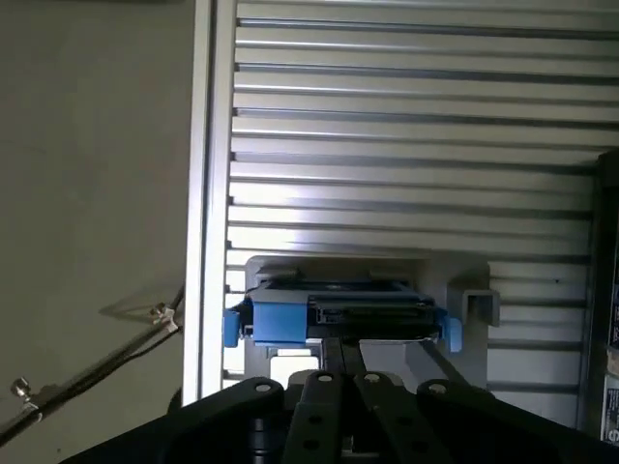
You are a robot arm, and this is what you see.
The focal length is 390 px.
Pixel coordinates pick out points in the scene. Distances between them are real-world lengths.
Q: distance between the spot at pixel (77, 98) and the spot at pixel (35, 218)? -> 401 millimetres
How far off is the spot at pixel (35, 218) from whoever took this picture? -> 1187 millimetres
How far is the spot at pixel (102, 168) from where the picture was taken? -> 1175 millimetres
